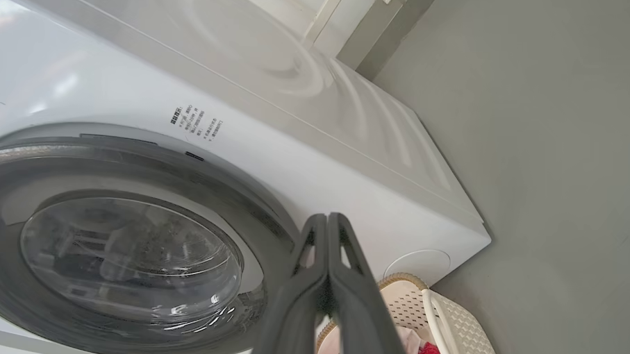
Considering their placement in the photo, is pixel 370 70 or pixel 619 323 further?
pixel 370 70

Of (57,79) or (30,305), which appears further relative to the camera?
(30,305)

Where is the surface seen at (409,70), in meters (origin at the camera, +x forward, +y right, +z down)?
(0.991, 0.280, -0.316)

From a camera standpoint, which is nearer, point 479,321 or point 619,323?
point 619,323

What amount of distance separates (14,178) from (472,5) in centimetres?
97.7

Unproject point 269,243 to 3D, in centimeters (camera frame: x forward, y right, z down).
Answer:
(44.3, -5.9, 8.7)

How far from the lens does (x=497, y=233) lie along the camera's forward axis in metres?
0.550

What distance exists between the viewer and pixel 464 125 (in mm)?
715

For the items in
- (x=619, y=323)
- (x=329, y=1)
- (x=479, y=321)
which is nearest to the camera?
(x=619, y=323)

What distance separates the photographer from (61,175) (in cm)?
36.0

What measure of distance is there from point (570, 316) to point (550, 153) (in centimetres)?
24.2

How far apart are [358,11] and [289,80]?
0.864 metres

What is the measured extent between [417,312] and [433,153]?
0.964ft

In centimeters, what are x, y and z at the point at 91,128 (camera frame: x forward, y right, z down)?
(35.5, -23.9, -5.1)

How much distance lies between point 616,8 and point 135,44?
692 mm

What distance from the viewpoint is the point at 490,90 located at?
684 millimetres

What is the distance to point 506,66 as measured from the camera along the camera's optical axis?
2.188 feet

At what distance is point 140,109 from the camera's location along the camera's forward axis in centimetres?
36.2

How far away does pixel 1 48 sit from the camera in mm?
310

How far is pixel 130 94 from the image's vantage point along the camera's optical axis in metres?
0.351

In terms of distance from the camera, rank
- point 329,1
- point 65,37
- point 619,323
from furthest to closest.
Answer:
point 329,1
point 619,323
point 65,37

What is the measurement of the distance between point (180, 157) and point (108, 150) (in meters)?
0.069

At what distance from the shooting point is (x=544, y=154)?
0.528 metres
